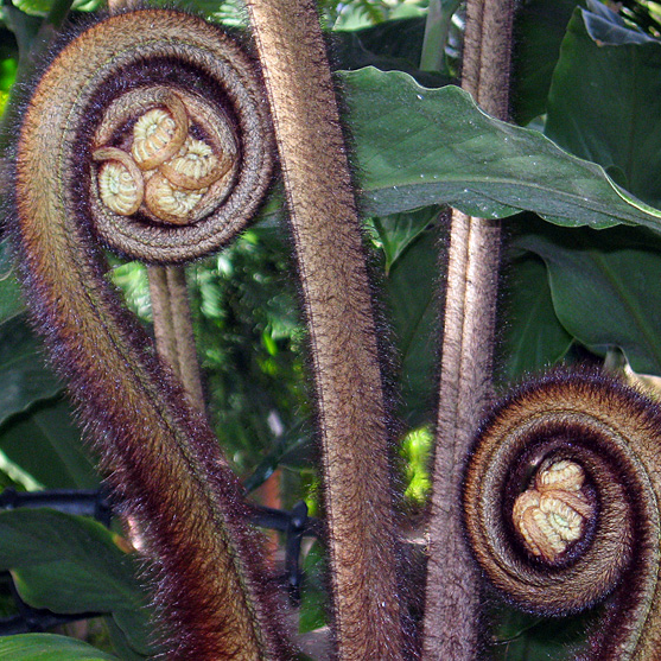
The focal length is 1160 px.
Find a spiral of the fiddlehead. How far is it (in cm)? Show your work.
Position in the image: (148, 199)
Endpoints: (115, 14), (196, 655)
Apparent span = sqrt((196 - 115)^2 + (655 - 14)^2) = 646 px
Actual span ≈ 26.3 cm
Distance from the camera = focal length * actual span / apparent span = 1160 * 26.3 / 646 = 47.2 cm
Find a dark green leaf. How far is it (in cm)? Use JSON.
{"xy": [501, 171], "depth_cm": 54.1}
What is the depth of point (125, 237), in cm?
48.2
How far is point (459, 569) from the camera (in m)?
0.58
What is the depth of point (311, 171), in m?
0.46
